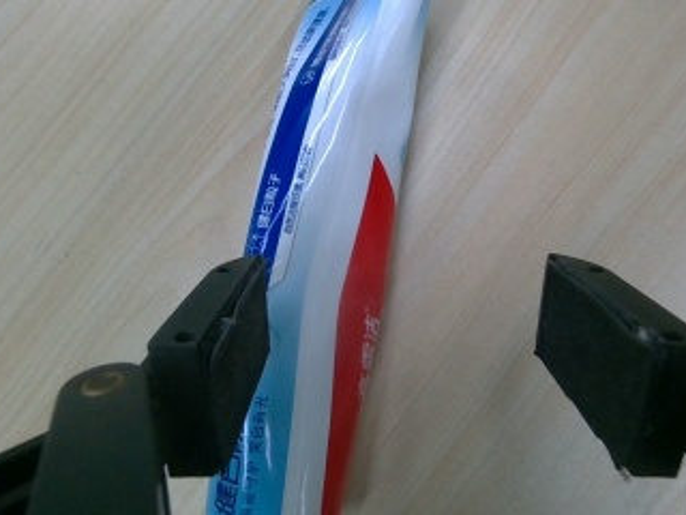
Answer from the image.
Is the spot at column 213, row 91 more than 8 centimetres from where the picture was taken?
Yes
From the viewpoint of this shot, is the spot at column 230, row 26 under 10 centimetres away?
No
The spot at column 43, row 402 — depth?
I'd say 17.0 centimetres.
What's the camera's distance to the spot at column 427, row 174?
Estimated at 16.2 centimetres.
